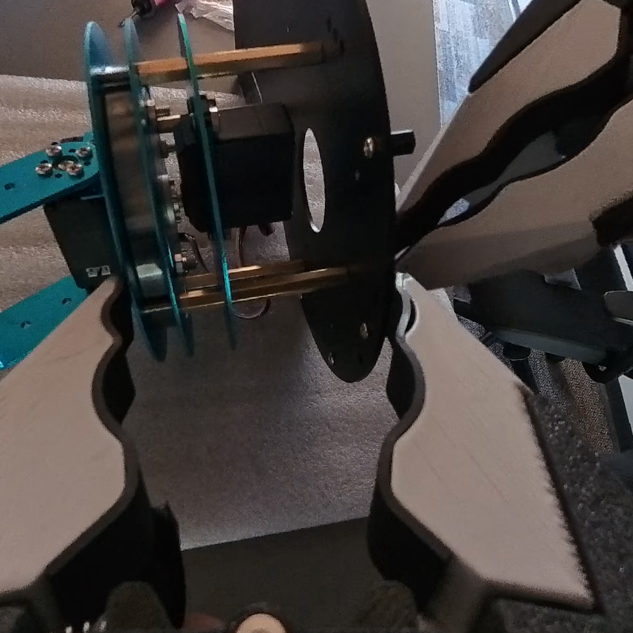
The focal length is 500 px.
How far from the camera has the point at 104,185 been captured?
0.125 metres

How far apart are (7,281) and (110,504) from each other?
7.61 inches

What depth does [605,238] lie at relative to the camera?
141 millimetres

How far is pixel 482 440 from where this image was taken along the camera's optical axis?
3.29 inches

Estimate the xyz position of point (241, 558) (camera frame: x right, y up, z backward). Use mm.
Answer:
(-30, -93, -188)

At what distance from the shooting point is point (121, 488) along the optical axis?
0.227 ft

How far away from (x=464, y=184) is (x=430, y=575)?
5.11 inches

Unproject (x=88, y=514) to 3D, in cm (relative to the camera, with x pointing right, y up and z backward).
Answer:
(-3.2, -2.7, -6.5)

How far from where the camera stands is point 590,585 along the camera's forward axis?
2.54 inches

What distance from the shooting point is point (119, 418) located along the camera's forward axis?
10.1cm

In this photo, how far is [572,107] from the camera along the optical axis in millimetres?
159

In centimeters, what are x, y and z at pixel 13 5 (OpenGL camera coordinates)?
(-21.1, 21.6, -32.9)

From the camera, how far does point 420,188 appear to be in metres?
0.165

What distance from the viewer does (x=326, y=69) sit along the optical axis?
153 mm
